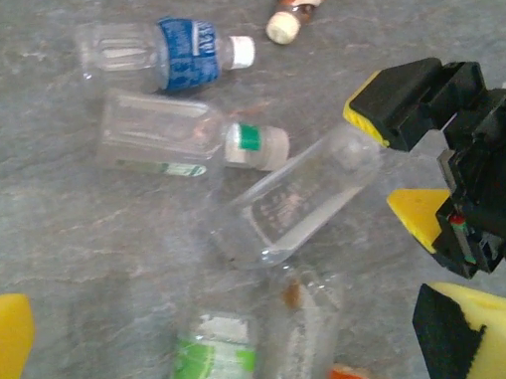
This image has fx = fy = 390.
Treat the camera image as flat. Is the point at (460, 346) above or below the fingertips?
below
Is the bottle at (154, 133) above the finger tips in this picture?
yes
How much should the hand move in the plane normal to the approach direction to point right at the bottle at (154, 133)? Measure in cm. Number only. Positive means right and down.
(-5.5, 4.7)
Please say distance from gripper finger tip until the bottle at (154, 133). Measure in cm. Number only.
23.4
